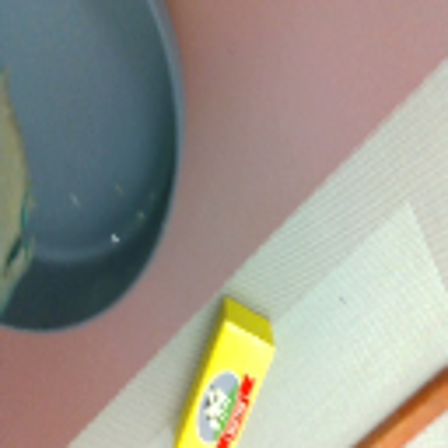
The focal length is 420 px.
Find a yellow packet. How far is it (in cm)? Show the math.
Location: (239, 358)
Edges: (202, 372), (257, 393)
Size in the image = √((257 − 202)² + (393 − 372)²) = 59 px
Actual size ≈ 3.5 cm
Distance = focal length × actual size / size in the image = 420 × 3.5 / 59 = 24.9 cm
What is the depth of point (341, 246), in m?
0.248
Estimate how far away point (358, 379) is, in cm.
27.8
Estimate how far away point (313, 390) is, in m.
0.279
